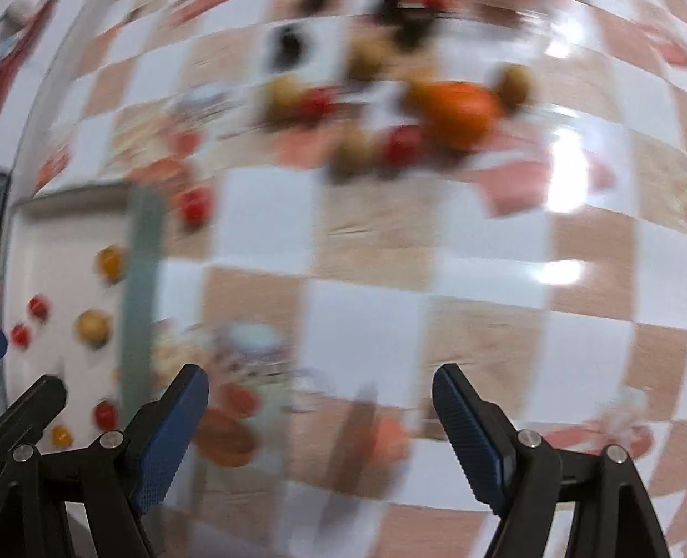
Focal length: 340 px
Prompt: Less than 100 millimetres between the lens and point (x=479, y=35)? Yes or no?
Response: No.

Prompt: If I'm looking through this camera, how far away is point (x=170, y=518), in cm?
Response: 19.4 centimetres.

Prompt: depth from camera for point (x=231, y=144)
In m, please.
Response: 0.201 metres.

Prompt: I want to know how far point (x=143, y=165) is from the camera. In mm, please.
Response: 215 millimetres.

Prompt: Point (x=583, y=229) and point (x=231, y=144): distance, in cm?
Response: 22.1 centimetres.

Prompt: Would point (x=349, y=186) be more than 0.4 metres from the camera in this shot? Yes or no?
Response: No.

